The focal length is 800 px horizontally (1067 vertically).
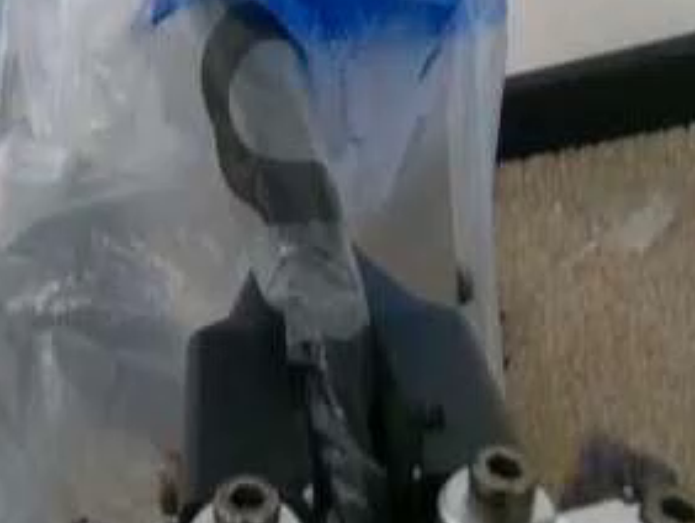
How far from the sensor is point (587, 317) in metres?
0.492

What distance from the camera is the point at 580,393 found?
469mm

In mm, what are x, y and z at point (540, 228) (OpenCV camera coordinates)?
(118, -15, 530)

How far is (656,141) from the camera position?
0.542 metres

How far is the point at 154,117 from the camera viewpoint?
0.125 meters

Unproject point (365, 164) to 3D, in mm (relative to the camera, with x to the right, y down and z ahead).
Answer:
(2, -11, 124)

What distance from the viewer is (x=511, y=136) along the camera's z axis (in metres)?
0.549

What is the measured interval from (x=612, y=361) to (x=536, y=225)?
0.288 feet

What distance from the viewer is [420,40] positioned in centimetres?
12.6

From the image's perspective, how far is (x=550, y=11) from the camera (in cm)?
50.5

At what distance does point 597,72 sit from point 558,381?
151 mm

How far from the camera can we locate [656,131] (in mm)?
545

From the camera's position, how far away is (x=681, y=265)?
49.6 centimetres

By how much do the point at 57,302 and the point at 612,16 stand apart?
0.426m

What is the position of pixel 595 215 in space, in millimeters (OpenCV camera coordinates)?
(149, -20, 525)
